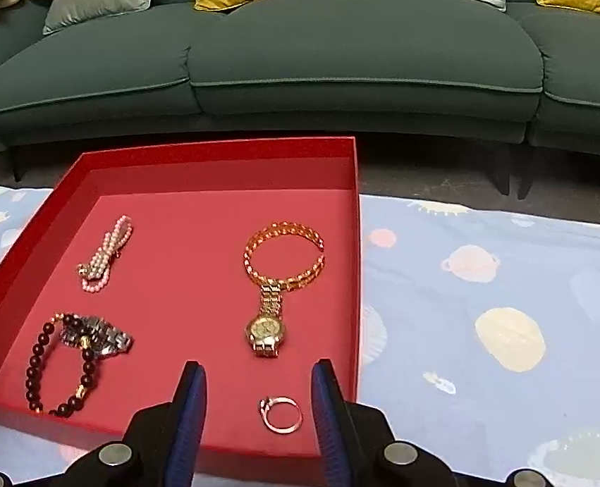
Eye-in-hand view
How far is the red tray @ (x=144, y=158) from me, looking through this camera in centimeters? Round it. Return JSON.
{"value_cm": 35}
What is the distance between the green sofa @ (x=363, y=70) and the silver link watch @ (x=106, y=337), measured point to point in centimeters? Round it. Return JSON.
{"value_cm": 67}
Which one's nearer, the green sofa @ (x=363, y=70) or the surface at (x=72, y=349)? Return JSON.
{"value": "surface at (x=72, y=349)"}
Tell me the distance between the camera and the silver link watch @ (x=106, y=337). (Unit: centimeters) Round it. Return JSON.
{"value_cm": 25}
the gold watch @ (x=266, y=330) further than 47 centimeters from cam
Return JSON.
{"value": false}
